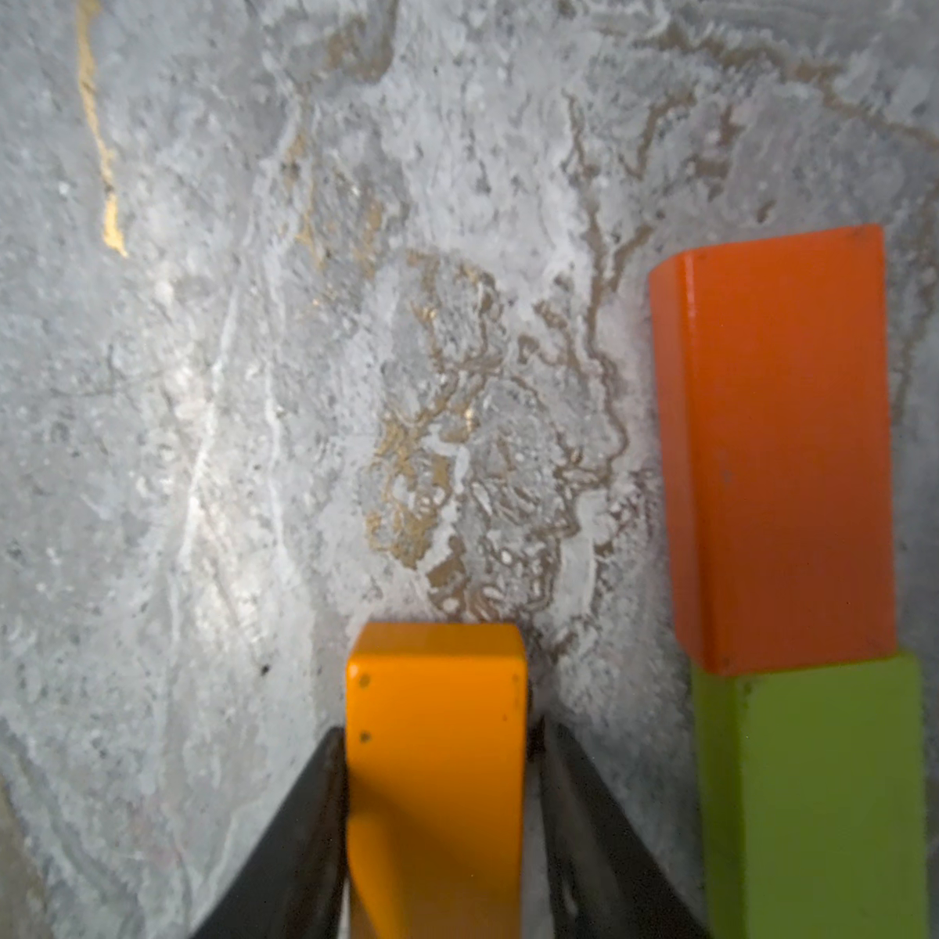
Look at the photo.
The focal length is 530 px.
Operator: lateral offset of the orange block near column 769, row 314 from the gripper fingers?
A. 4.4 cm to the right
B. 4.4 cm to the left
Robot: A
Operator: on the wrist cam picture how far up or down is the orange-yellow block near column 436, row 679 from where the fingers aim
A. 2.5 cm up
B. 2.5 cm down
Robot: A
Operator: move needed by the fingertips to reach the green block near column 811, row 738, gripper frame
A. 5.5 cm to the right / 1.6 cm up / 0.8 cm back
B. 5.5 cm to the left / 1.6 cm up / 0.8 cm back
Robot: A
Operator: how far left or right do the fingers have to go to be in line with the orange-yellow block near column 436, row 679
(in centimetres)
Robot: 0.3 cm to the left
Operator: Along the gripper's pointing direction, how far is the fingertip plane from the orange block near column 769, row 314?
A. 2.3 cm
B. 4.4 cm
C. 8.3 cm
D. 1.2 cm
Robot: D
